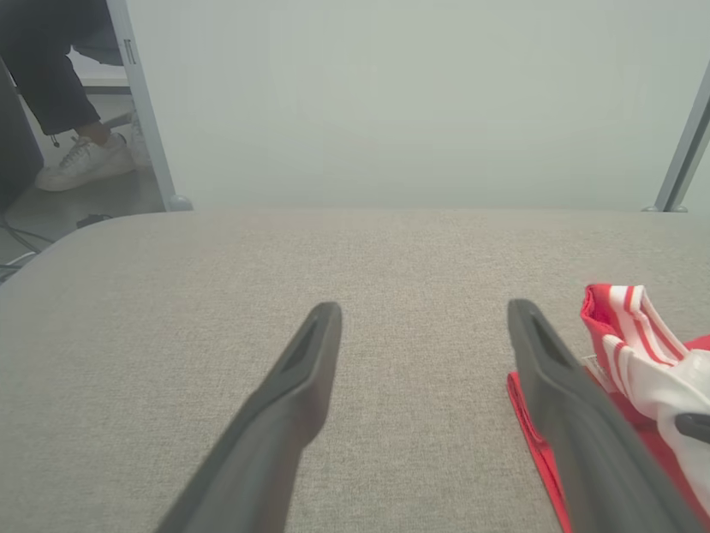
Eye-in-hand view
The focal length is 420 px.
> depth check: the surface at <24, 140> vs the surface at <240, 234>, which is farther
the surface at <24, 140>
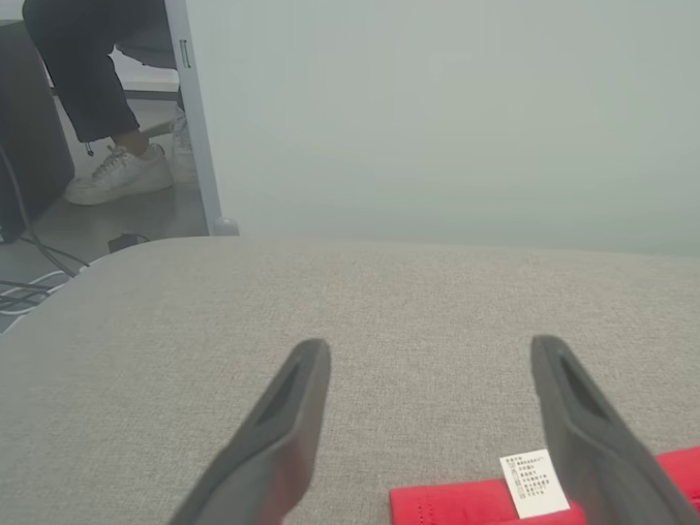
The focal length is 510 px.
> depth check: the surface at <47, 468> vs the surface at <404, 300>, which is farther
the surface at <404, 300>
